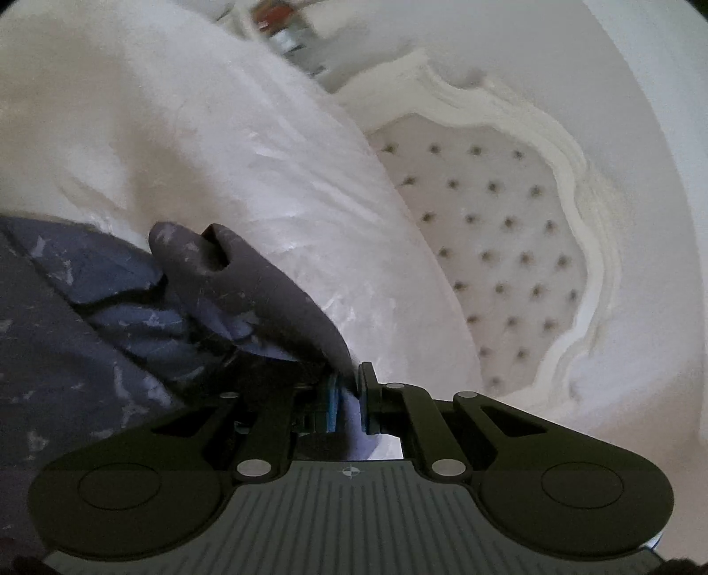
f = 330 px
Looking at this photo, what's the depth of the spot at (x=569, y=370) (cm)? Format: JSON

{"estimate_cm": 124.4}

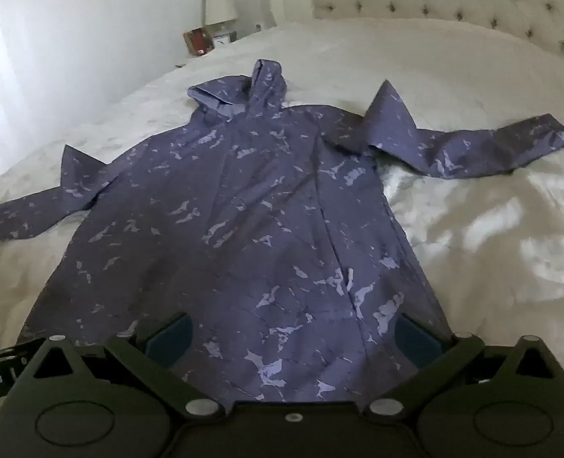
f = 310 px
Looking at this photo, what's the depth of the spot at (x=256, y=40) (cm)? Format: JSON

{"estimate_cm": 116.8}

